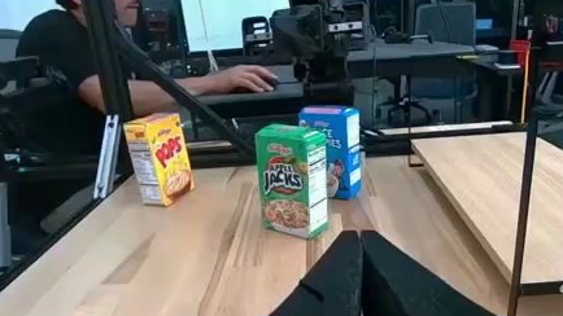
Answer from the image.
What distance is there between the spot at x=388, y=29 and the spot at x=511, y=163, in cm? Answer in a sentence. The Euclidean distance from the spot at x=388, y=29 to the spot at x=511, y=163 measures 98.6 centimeters.
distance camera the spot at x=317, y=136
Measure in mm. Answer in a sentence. The distance between the lens and the spot at x=317, y=136 is 470 millimeters.
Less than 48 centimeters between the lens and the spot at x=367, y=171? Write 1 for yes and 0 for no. 0
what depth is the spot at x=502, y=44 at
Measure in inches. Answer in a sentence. Looking through the camera, the spot at x=502, y=44 is about 134.4 inches away.
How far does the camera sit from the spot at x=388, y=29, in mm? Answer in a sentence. In this image, the depth of the spot at x=388, y=29 is roughly 1404 millimeters.
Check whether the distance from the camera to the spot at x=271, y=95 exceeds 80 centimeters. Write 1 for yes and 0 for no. 1
